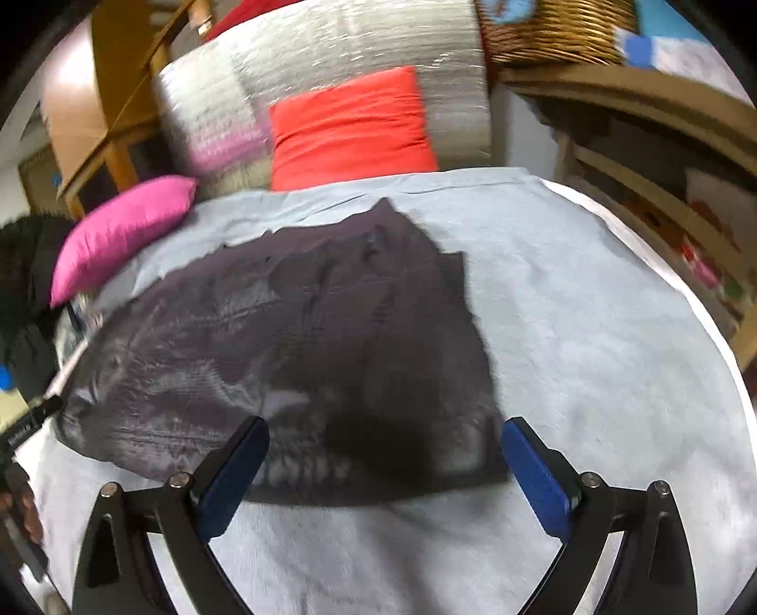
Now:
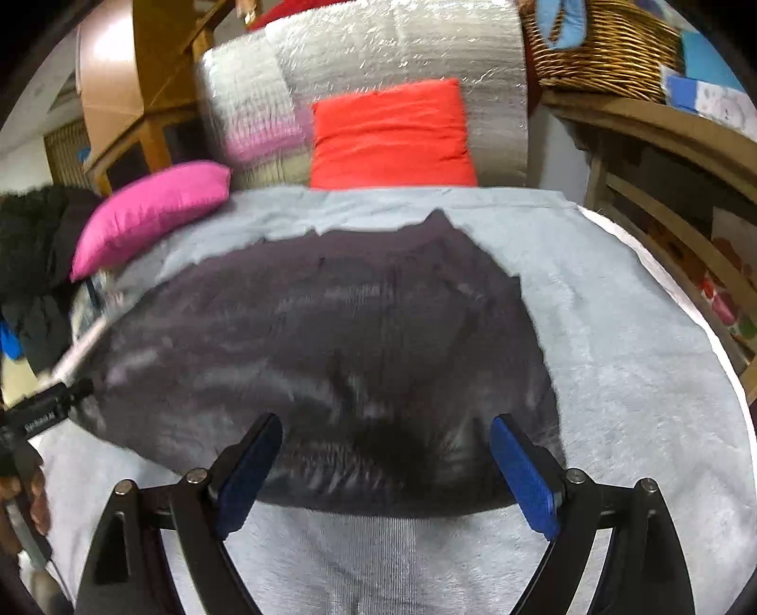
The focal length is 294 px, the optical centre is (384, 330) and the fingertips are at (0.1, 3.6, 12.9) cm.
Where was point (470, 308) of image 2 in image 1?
[406, 291]
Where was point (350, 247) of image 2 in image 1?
[298, 243]
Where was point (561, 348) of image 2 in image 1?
[517, 326]
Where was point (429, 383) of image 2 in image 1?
[373, 374]
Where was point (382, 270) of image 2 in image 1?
[322, 263]
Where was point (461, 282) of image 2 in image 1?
[397, 266]
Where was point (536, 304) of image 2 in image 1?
[488, 282]
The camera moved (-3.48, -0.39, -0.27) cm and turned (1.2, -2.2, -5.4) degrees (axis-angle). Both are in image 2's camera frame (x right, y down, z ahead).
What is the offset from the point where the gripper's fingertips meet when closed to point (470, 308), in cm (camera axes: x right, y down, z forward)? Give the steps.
In image 1: (406, 291)
Lens distortion: small
With the camera's turn undone = (406, 291) rotated by (-1.2, 2.2, 5.4) degrees = (421, 300)
Shift in x = 421 - 470 = -49 px
Pixels from centre = 421 - 384 = 37 px
Depth = (focal length * move right - pixels from centre * move ahead) / shift = (294 * (-3.48) - 37 * (-0.27)) / (-49) = (-1023.12 - (-9.99)) / (-49) = -1013.13 / (-49) = 20.7 cm
Right of the camera: about 6.3 cm
Down from the camera: about -1.6 cm
From the fingertips = (right, down, depth) - fingertips = (6.3, -1.6, 20.7) - (0.1, 3.6, 12.9) = (6.2, -5.2, 7.8) cm
Between the fingers? no
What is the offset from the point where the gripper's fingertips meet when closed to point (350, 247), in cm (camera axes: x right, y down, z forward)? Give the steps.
In image 1: (298, 243)
Lens distortion: too large to triangulate
Depth: about 31.8 cm
Right of the camera: about -3.8 cm
Down from the camera: about -9.4 cm
From the fingertips = (right, down, depth) - fingertips = (-3.8, -9.4, 31.8) - (0.1, 3.6, 12.9) = (-3.9, -13.0, 18.9) cm
Between the fingers? no
